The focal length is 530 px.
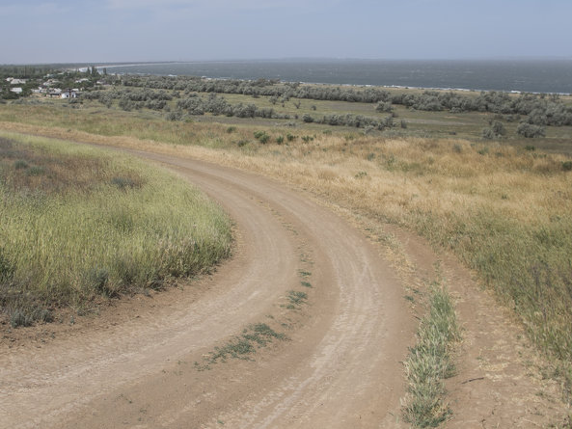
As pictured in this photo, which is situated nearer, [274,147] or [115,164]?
[115,164]

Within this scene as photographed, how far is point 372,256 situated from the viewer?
1310cm

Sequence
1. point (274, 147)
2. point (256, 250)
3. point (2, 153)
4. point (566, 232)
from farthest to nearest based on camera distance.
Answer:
point (274, 147), point (2, 153), point (566, 232), point (256, 250)

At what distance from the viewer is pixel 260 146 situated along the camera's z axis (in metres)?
34.6

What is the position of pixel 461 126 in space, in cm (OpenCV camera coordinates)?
(1707, -891, 5457)

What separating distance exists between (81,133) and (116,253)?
2771 cm

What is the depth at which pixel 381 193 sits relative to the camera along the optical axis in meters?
20.6

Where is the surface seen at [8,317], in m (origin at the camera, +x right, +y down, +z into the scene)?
(-3.73, 1.38, 6.78)

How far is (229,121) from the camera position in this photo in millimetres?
51813

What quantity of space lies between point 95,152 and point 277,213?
10998mm

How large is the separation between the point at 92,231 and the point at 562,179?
71.7ft

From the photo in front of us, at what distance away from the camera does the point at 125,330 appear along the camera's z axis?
7532mm

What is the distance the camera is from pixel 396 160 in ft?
99.0

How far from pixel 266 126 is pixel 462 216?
3226 cm

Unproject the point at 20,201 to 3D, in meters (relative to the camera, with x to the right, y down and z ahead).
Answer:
(-5.91, -0.27, 11.08)

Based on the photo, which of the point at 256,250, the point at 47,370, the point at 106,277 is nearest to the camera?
the point at 47,370

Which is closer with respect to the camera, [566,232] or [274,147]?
[566,232]

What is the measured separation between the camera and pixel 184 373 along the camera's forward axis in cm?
645

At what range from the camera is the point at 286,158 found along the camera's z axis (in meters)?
29.5

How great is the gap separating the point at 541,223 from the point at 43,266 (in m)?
14.0

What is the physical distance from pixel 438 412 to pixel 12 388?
462cm

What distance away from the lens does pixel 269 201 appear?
60.2ft
